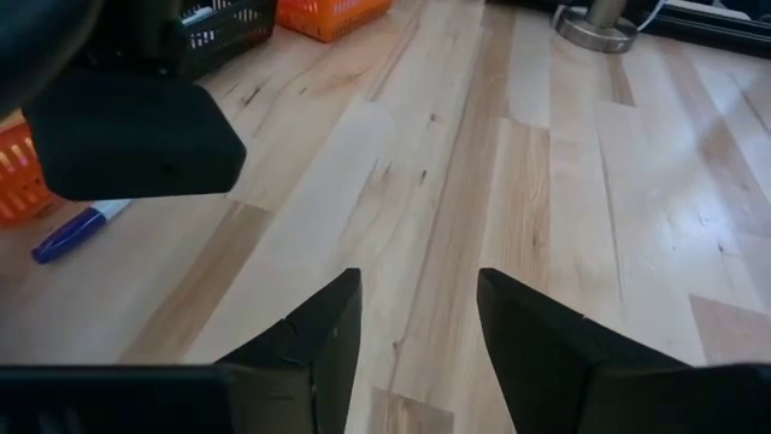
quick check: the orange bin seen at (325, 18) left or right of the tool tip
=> left
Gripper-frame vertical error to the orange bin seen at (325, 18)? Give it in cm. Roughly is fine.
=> up: 11 cm
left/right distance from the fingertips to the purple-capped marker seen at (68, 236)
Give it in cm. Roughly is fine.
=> left: 19 cm
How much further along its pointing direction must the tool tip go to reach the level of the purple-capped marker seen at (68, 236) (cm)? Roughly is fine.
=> 10 cm
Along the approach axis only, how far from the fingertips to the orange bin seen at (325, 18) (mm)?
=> 338 mm
